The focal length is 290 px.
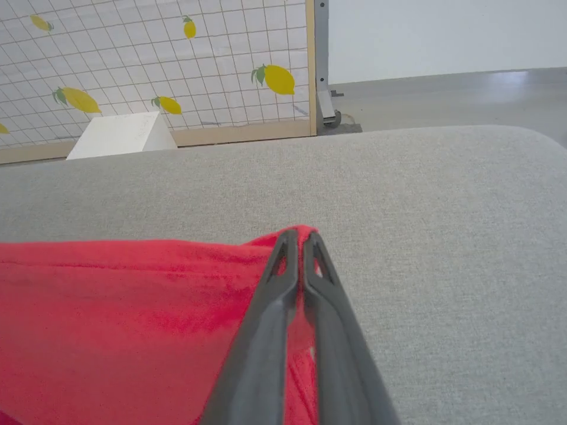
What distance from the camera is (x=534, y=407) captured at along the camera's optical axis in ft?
0.66

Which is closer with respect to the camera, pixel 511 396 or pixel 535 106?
pixel 511 396

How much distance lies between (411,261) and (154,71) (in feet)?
2.75

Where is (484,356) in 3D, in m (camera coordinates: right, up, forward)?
(0.156, -0.112, 0.220)

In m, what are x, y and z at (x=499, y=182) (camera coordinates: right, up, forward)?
(0.251, 0.034, 0.330)

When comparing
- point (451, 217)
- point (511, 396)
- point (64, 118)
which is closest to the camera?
point (511, 396)

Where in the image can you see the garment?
[87,306]

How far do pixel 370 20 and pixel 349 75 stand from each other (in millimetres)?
174

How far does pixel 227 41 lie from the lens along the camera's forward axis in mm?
748

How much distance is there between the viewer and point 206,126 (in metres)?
0.95

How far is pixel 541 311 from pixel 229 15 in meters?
0.81

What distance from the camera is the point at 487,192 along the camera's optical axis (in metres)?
0.32

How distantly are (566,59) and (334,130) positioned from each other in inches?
32.96

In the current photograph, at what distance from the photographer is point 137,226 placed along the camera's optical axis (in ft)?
1.09

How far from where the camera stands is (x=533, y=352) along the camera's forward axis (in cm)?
22.0

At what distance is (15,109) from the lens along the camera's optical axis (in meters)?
0.89

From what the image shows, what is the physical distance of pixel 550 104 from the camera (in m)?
0.97
